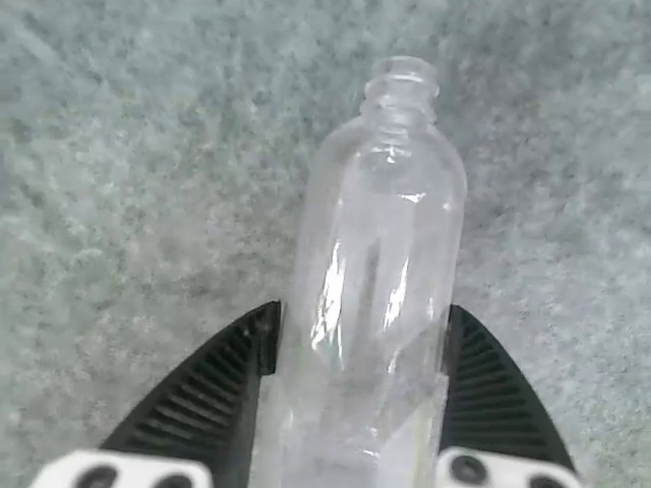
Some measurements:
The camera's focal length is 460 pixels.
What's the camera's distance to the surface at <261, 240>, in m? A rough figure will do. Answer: Around 0.15 m
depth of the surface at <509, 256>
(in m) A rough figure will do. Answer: Around 0.16 m
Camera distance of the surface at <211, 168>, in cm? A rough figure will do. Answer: Around 14 cm
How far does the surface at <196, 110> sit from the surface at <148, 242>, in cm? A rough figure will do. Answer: Around 4 cm
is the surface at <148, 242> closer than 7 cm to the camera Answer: No
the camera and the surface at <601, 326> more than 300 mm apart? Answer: No
